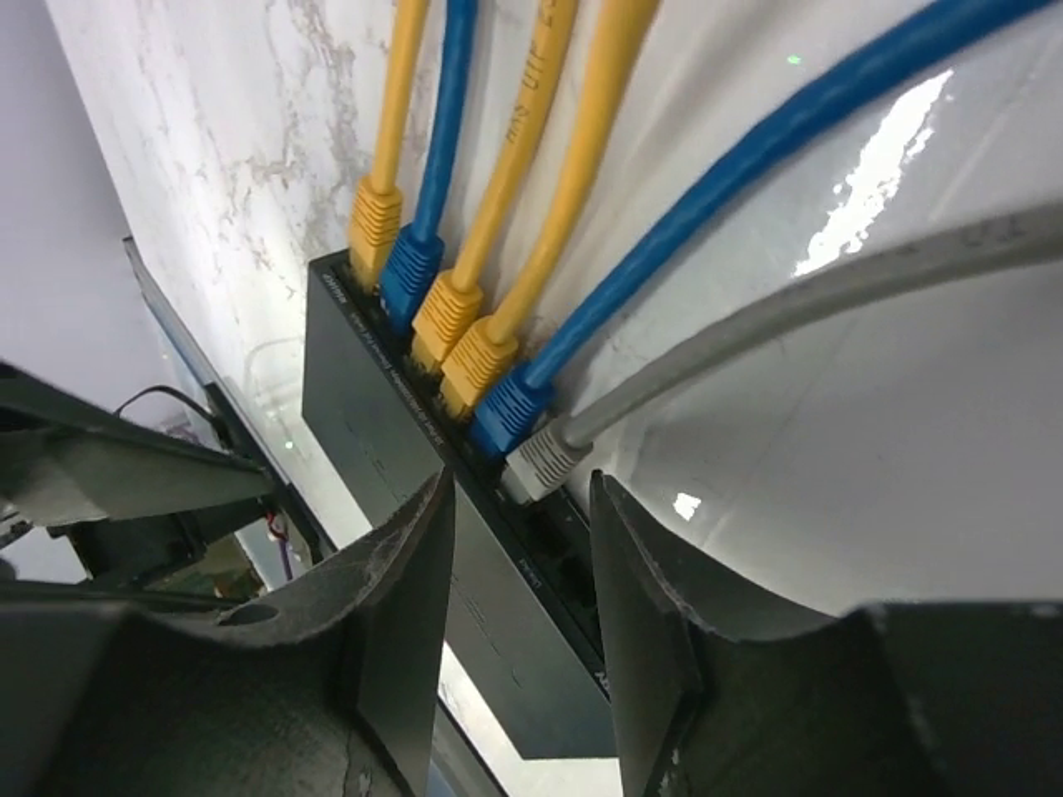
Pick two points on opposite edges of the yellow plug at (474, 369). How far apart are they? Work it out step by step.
Actual size ~ 1.3 cm
Opposite edges: (452, 351), (492, 384)
Apparent size = sqrt((492 - 452)**2 + (384 - 351)**2) = 52 px
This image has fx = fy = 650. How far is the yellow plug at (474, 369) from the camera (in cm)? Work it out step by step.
Depth = focal length * actual size / apparent size = 650 * 1.3 / 52 = 16.2 cm
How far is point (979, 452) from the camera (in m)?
0.088
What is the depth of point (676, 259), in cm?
11.5
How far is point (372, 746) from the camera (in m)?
0.071
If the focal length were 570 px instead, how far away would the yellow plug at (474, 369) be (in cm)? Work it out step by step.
Depth = focal length * actual size / apparent size = 570 * 1.3 / 52 = 14.2 cm
